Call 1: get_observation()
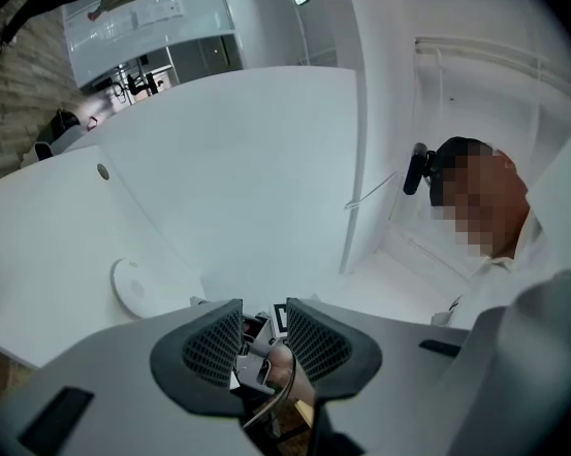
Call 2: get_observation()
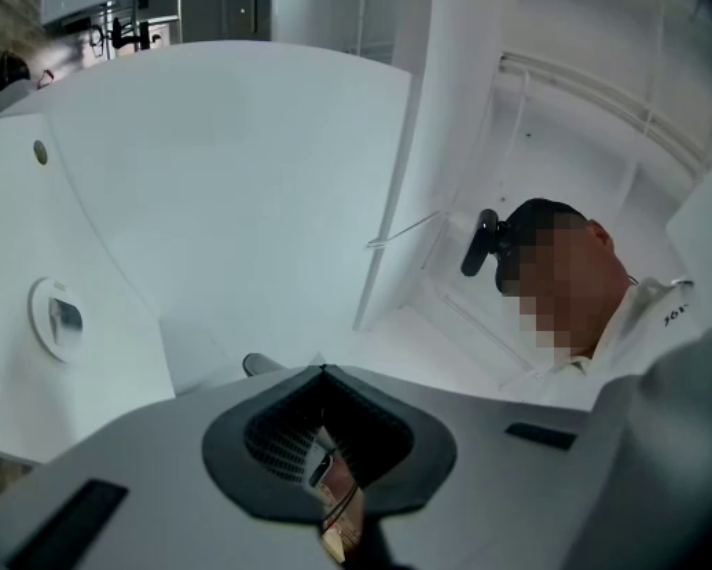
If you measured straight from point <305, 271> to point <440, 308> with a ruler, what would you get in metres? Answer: 2.121 m.
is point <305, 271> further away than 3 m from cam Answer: No.
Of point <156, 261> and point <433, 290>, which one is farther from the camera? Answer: Point <433, 290>.
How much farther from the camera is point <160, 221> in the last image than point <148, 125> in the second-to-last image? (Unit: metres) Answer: 0.098 m.
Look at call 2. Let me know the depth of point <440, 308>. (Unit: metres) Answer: 2.715 m.
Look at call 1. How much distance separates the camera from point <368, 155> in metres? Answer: 1.148 m.
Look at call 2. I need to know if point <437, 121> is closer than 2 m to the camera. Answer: Yes.
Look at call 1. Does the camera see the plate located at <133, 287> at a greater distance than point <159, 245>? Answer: No.
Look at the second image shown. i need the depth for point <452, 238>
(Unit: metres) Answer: 2.265 m.
